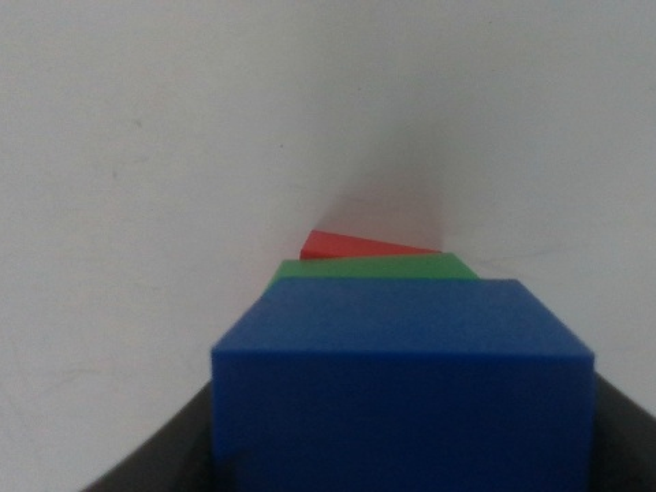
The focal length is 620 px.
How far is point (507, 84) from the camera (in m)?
0.239
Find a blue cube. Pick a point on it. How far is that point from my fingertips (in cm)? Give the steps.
Where the fingertips would meet: at (402, 407), depth ≈ 11.9 cm
Blue cube: at (402, 384), depth ≈ 8.8 cm
Forward = object depth - fingertip depth = 8.8 - 11.9 = -3.1 cm
Right of the fingertips ≈ -0.1 cm
Down from the fingertips ≈ -1.1 cm
Total distance = sqrt(forward^2 + right^2 + down^2) = sqrt((-3.1)^2 + (-0.1)^2 + (-1.1)^2) = 3.3 cm
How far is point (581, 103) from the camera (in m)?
0.242
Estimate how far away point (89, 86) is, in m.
0.220
